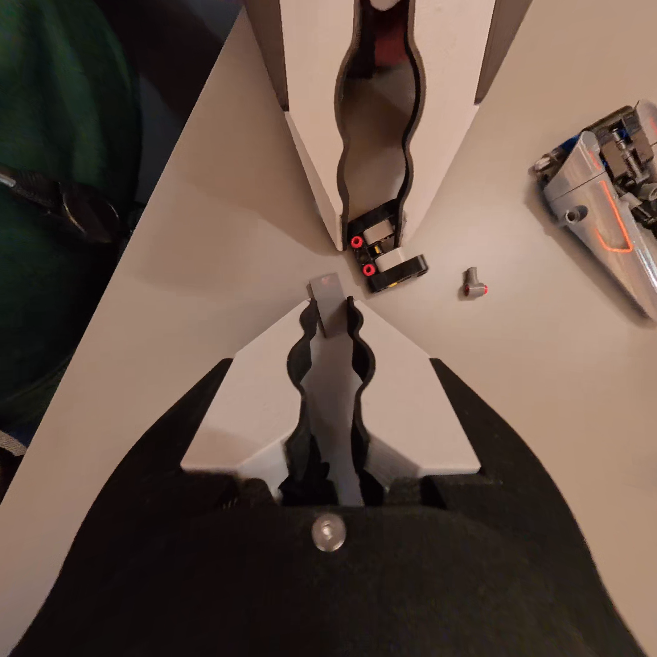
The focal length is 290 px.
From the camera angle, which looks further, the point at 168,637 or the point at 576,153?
the point at 576,153

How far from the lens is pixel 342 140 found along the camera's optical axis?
0.120m

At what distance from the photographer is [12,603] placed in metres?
0.143

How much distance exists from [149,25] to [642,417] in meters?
0.424

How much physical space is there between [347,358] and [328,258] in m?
0.056

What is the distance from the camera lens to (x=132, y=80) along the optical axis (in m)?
0.214

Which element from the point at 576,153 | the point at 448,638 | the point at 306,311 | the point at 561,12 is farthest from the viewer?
the point at 561,12

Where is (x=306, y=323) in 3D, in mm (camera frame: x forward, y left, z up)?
(117, 9, 2)

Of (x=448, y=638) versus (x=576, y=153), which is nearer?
(x=448, y=638)

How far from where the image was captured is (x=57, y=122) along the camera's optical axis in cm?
13.9

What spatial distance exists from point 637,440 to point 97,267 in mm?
309

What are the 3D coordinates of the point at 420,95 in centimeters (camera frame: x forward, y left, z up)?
(10.7, -3.4, 8.6)

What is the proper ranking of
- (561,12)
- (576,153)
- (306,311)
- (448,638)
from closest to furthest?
(448,638) → (306,311) → (576,153) → (561,12)

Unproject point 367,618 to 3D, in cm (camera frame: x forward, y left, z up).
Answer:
(4.0, -0.5, -4.0)

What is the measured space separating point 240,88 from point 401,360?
0.183 meters

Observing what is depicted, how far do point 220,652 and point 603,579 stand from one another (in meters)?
0.202

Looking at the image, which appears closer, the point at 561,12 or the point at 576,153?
the point at 576,153

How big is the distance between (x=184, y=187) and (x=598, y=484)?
0.888 feet

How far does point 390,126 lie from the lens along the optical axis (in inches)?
6.59

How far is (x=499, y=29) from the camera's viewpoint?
0.094 meters

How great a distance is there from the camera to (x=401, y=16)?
0.127 m

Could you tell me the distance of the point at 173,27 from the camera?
0.771ft

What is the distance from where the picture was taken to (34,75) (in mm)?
129
